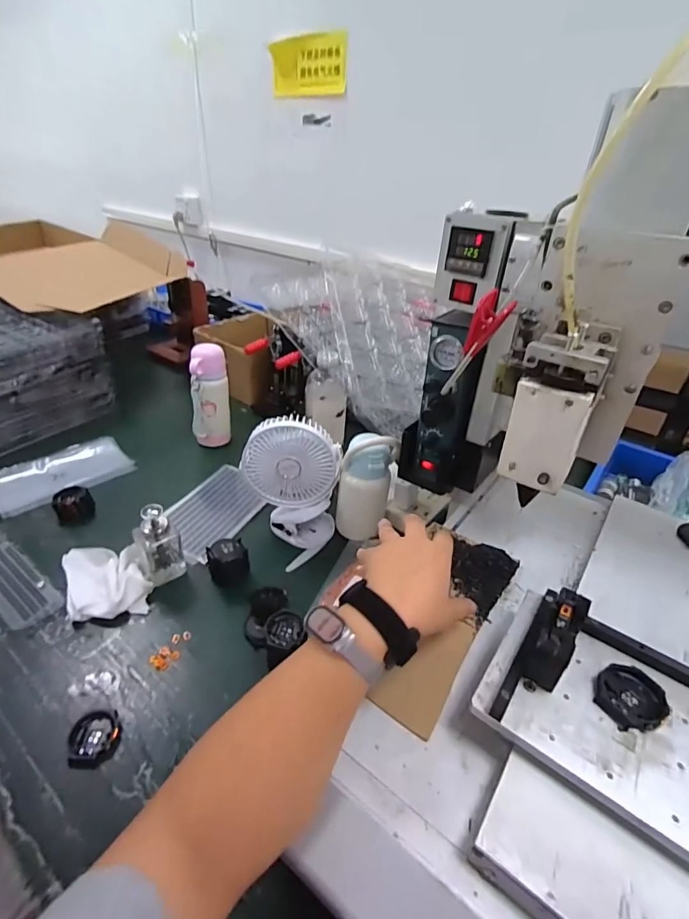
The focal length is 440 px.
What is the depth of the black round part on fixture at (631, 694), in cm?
35.5
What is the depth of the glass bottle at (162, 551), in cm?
63.3
